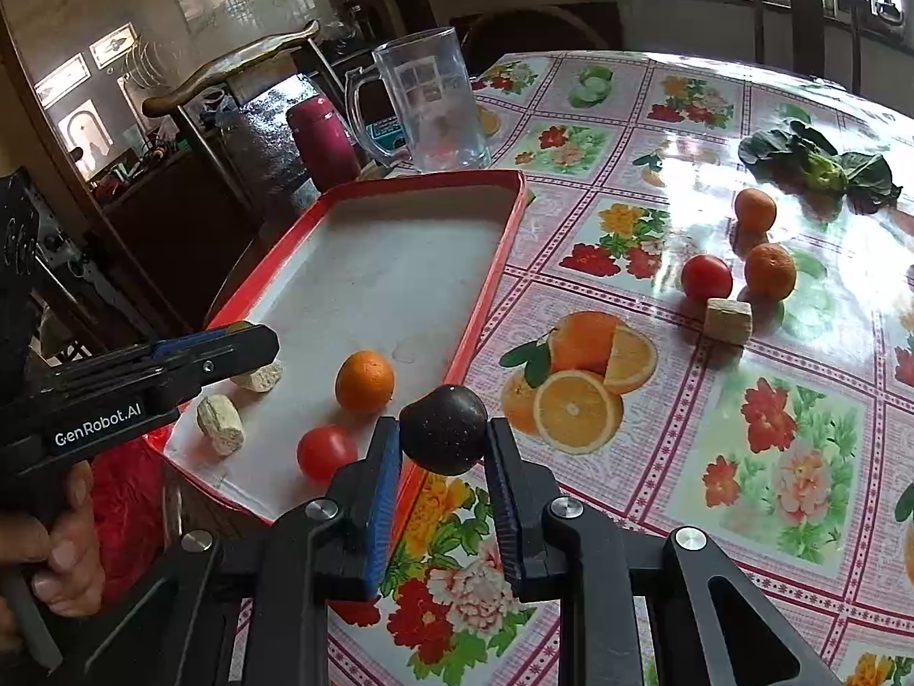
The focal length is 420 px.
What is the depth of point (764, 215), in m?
0.224
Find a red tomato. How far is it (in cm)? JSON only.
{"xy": [328, 447], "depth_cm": 19.3}
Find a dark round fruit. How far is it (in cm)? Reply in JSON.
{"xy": [441, 429], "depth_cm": 11.7}
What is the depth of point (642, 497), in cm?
15.9
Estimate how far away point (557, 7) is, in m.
1.277
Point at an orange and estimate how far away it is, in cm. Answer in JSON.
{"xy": [366, 376], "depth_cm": 21.5}
